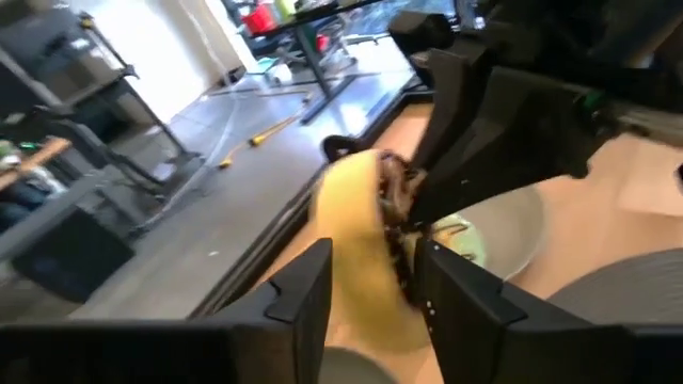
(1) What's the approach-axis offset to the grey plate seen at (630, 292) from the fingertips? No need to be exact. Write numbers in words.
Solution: One hundred twenty-two millimetres
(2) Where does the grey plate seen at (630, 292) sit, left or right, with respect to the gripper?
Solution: Right
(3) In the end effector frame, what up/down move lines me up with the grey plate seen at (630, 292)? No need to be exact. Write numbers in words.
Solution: One hundred two millimetres down
